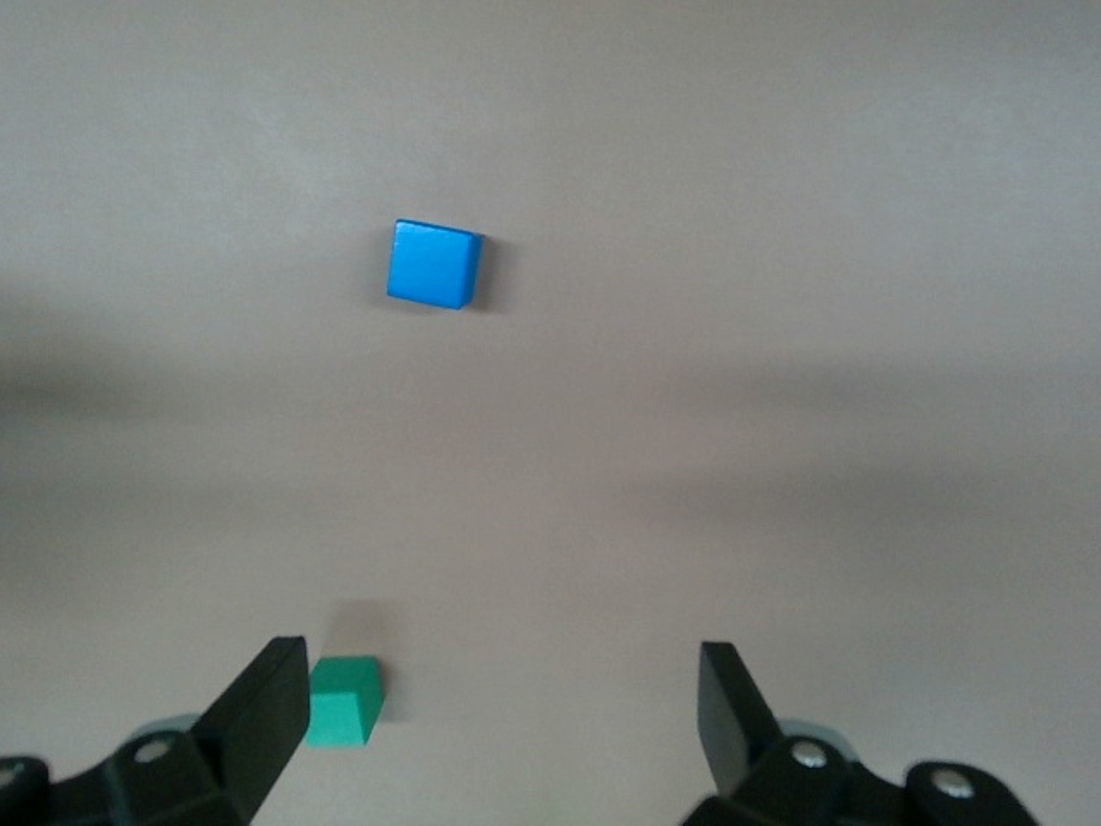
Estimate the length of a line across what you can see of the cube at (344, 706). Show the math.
True size ≈ 6.6 cm
Opposite edges: (344, 658), (344, 745)
Size in pixels = 745 - 658 = 87 px
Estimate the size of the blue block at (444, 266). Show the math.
True size ≈ 5.3 cm
Opposite edges: (393, 258), (476, 272)
Size in pixels = √((476 - 393)² + (272 - 258)²) = 84 px
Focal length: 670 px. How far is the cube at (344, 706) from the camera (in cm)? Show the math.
Depth = focal length × true size / size in pixels = 670 × 6.6 / 87 = 50.8 cm
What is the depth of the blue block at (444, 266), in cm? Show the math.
Depth = focal length × true size / size in pixels = 670 × 5.3 / 84 = 42.3 cm
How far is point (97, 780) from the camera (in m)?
0.10
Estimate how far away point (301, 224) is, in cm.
46.6
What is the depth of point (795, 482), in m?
0.50
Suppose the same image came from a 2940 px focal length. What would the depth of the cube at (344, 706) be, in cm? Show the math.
Depth = focal length × true size / size in pixels = 2940 × 6.6 / 87 = 223.0 cm
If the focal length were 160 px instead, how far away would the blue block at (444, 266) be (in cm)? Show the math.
Depth = focal length × true size / size in pixels = 160 × 5.3 / 84 = 10.1 cm
